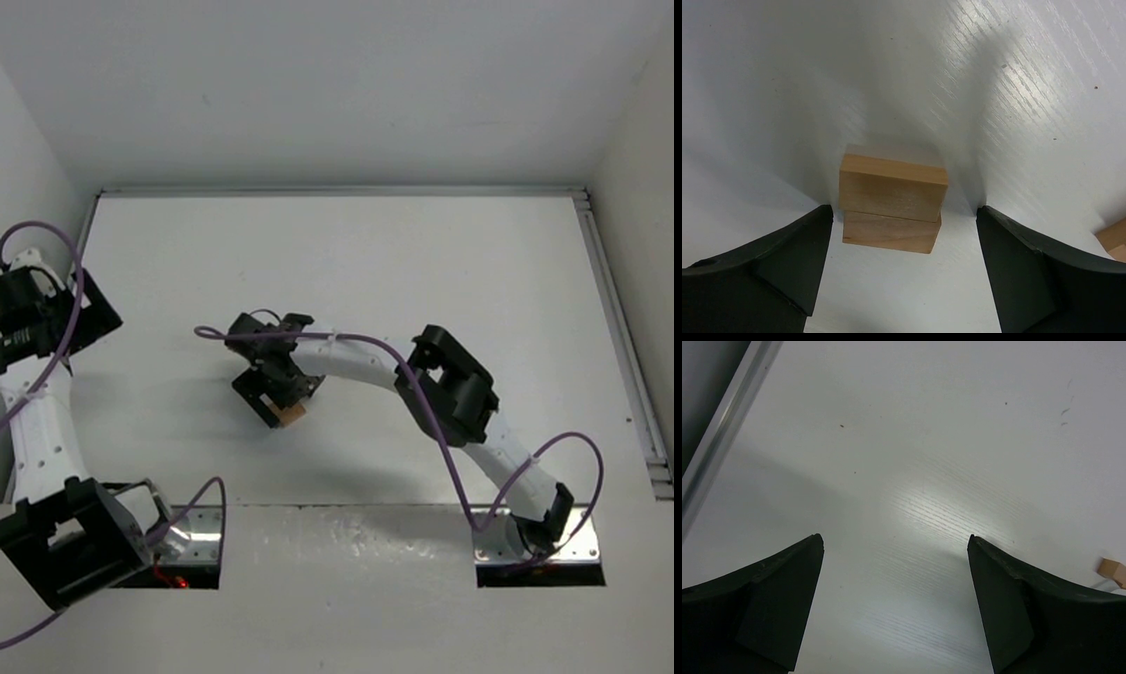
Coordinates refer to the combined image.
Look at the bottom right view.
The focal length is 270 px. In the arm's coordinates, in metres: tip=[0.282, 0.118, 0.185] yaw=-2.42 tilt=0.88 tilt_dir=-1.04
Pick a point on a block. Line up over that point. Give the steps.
Block: pixel (1112, 568)
Where the gripper would land: (866, 522)
Offset right in the picture ≈ 0.355 m
Offset up in the picture ≈ -0.074 m
Picture right, in the arm's axes = (cos(yaw), sin(yaw)) = (cos(-2.42), sin(-2.42)) = (-0.751, -0.661)
Picture up, in the arm's axes = (-sin(yaw), cos(yaw)) = (0.661, -0.751)
Move = offset right × picture right + offset up × picture up = 0.355 × (-0.751, -0.661) + (-0.074) × (0.661, -0.751) = (-0.316, -0.179) m
Goal = tip + move = (0.282, 0.118) + (-0.316, -0.179) = (-0.034, -0.061) m
Length of the move = √((-0.316)² + (-0.179)²) = 0.363 m
Lined up to begin with (within 0.02 m)? 0.363 ≥ 0.02, so no
